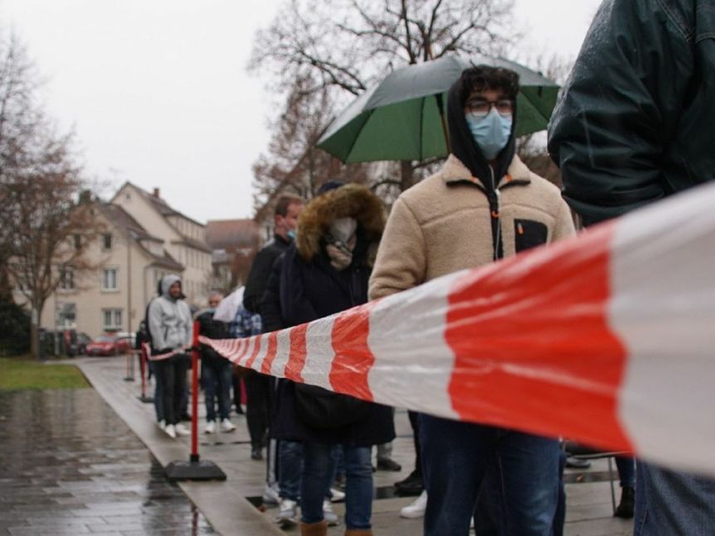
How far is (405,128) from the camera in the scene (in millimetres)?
8328

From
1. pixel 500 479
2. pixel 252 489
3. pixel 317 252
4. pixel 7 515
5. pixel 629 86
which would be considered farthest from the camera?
pixel 252 489

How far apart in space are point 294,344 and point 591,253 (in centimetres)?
216

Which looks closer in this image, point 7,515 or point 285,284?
point 285,284

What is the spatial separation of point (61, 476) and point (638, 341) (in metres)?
7.33

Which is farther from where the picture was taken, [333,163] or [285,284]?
[333,163]

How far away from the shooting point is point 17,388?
66.1 ft

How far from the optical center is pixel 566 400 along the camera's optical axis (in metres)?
1.11

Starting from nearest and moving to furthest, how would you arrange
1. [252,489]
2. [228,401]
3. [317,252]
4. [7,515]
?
[317,252] < [7,515] < [252,489] < [228,401]

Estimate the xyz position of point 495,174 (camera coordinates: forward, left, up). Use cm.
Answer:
(330, -44, 29)

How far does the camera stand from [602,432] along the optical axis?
41.8 inches

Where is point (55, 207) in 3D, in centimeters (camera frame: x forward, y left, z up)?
(4105, 1156, 234)

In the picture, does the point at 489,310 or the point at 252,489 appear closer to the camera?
the point at 489,310

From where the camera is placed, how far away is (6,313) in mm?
59182

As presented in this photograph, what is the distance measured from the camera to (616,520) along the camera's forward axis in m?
5.43

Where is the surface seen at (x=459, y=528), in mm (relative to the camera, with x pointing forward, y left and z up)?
(2982, -291, -742)

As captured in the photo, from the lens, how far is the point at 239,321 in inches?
358

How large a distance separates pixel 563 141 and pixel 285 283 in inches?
117

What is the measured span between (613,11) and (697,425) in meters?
1.38

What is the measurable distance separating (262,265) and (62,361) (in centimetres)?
4564

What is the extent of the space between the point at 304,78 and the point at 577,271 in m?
32.1

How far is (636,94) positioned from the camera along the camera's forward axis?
2.12 meters

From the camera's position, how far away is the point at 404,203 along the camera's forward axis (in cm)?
326
